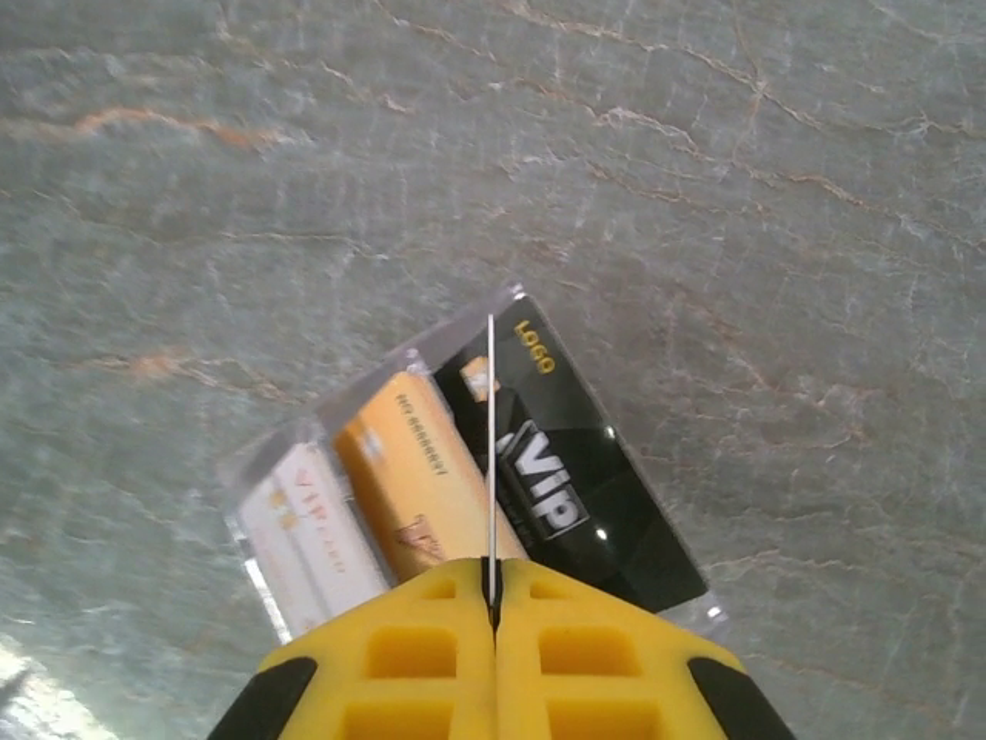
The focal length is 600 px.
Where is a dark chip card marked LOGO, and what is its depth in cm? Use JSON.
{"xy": [539, 470], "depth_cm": 16.0}
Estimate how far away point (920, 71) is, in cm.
25.6
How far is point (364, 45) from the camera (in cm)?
25.9
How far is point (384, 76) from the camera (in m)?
0.255
